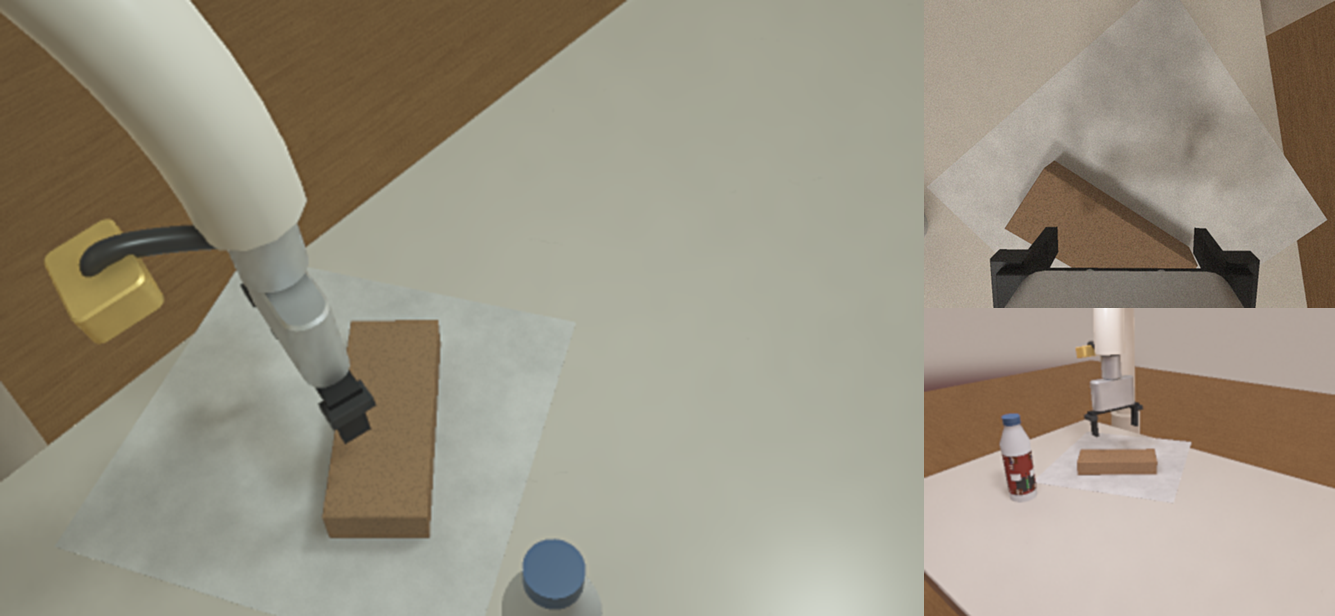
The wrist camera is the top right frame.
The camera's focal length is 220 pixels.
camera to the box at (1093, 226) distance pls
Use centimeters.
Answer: It's about 20.4 cm away.
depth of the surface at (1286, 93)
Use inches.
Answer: It's about 39.2 in away.
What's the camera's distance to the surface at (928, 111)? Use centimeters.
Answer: Roughly 21.1 cm from the viewpoint.
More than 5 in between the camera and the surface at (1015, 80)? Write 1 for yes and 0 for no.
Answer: 1
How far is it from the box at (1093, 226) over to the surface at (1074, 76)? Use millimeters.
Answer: 139 mm or so.
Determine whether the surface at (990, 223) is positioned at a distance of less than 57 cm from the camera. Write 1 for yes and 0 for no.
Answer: 1
